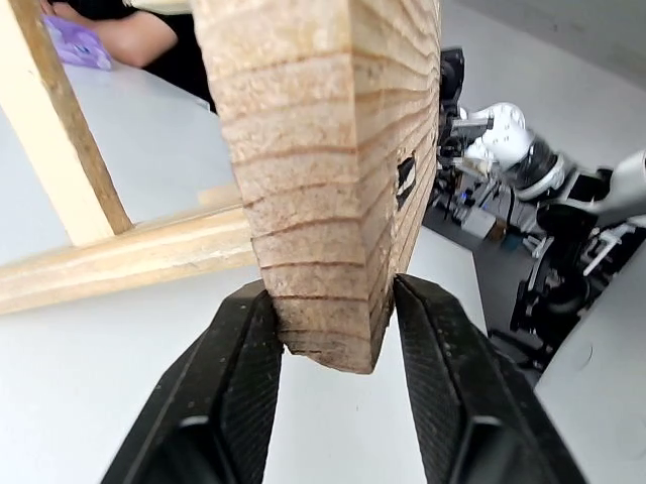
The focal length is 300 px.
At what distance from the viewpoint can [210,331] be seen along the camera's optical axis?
67 millimetres

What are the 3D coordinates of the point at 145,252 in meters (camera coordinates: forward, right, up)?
(0.140, -0.086, 0.004)

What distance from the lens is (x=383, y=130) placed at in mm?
73

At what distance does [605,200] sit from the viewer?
0.345 m

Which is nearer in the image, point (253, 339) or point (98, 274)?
point (253, 339)

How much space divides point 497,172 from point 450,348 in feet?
1.211

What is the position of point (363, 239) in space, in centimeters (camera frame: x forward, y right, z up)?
(6.7, 0.7, 0.5)

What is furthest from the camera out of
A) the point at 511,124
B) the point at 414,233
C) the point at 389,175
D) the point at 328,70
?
the point at 511,124

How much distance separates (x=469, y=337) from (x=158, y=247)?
0.435ft

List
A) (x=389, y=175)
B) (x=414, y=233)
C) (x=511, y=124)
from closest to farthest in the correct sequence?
1. (x=389, y=175)
2. (x=414, y=233)
3. (x=511, y=124)

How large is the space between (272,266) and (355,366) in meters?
0.036

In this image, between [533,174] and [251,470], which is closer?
[251,470]

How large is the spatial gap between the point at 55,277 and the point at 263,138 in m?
0.156

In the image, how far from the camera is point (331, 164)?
6.1 centimetres

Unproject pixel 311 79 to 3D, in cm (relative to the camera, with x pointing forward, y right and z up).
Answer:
(5.6, -0.4, 3.4)

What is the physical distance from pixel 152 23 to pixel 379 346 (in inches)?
42.10

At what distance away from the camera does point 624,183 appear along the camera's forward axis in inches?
12.57

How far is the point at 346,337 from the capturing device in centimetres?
7.9

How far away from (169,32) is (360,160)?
1.070 metres

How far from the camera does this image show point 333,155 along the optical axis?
0.060m

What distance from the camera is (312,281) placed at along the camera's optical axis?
2.89 inches

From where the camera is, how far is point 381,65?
0.223 feet

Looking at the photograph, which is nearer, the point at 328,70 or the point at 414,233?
the point at 328,70
